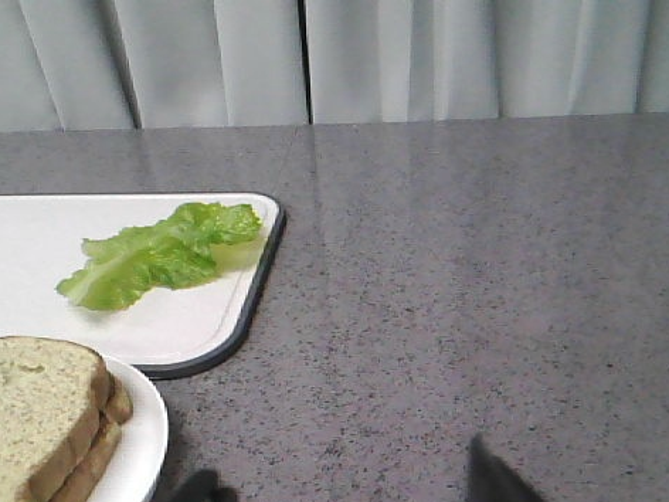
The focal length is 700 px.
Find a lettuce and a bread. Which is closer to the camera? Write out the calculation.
Lettuce: pixel (169, 254), depth ≈ 49.1 cm
Bread: pixel (2, 433), depth ≈ 32.7 cm
Compare the depths: 32.7 < 49.1
Answer: bread
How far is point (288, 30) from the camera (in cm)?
70.4
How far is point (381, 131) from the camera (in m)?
0.73
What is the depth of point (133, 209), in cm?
59.7
